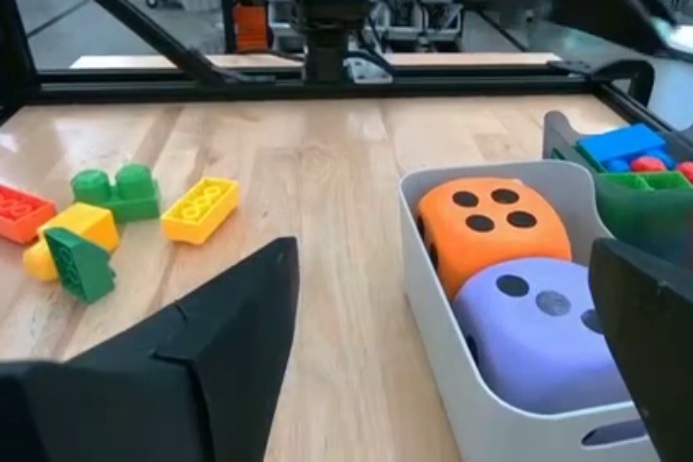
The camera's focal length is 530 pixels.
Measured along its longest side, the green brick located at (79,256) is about 2.0 in.
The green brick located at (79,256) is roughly 1.4 in across.
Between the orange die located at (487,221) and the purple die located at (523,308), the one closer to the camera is the purple die.
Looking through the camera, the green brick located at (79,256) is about 13.3 in away.
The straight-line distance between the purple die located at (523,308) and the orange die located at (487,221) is 2.8 in.
